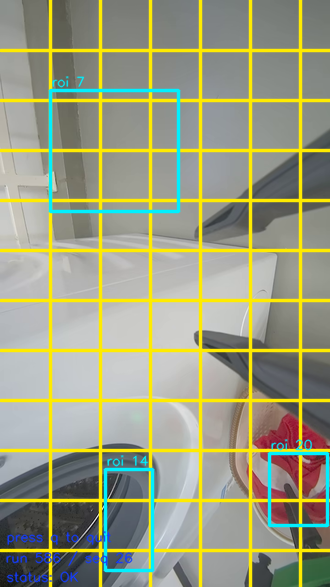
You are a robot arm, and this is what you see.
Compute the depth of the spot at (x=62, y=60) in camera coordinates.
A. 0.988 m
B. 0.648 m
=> B. 0.648 m
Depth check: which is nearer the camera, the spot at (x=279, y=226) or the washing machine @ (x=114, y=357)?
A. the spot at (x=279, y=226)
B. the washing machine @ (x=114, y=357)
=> B. the washing machine @ (x=114, y=357)
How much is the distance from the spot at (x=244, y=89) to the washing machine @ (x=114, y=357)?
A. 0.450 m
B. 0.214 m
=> A. 0.450 m
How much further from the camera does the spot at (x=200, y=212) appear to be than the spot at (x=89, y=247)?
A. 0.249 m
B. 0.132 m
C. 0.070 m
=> C. 0.070 m
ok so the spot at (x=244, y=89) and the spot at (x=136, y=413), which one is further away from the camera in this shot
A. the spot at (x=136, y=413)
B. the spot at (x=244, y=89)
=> B. the spot at (x=244, y=89)
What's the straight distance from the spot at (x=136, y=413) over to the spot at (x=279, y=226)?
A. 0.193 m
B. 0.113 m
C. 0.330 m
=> C. 0.330 m
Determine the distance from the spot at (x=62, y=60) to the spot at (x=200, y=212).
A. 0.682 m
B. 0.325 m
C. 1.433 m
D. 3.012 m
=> A. 0.682 m
